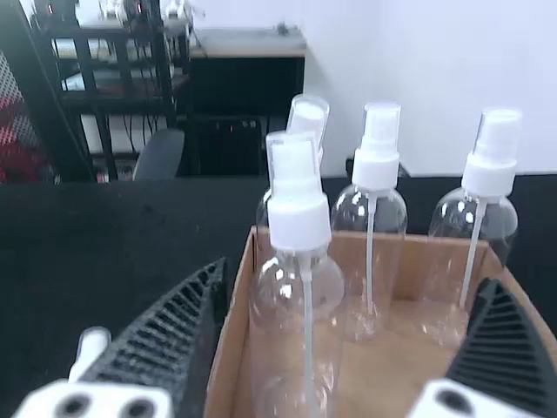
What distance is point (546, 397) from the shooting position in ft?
0.243

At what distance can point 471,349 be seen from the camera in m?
0.088

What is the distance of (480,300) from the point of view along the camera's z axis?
0.105 meters

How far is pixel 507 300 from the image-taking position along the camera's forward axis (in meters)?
0.102

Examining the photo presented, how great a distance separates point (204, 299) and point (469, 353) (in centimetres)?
6.6

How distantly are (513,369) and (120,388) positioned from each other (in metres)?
0.079

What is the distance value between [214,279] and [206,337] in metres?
0.017

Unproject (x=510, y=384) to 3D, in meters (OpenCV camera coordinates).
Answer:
(0.047, 0.035, 0.078)

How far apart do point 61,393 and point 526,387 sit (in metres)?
0.089

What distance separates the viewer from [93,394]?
0.074 m

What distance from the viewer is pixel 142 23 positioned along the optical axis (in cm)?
133.4

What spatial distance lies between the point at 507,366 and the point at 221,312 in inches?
2.92

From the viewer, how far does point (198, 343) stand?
0.098 meters

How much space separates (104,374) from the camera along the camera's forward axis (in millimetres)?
84

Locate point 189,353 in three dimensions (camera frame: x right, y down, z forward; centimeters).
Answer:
(-2.0, 3.4, 9.2)

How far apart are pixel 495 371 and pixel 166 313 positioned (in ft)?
0.251

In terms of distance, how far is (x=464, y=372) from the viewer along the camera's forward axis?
0.271 feet

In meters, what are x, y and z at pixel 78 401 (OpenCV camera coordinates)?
(-0.036, 0.037, 0.074)

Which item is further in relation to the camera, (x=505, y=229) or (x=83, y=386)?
(x=505, y=229)
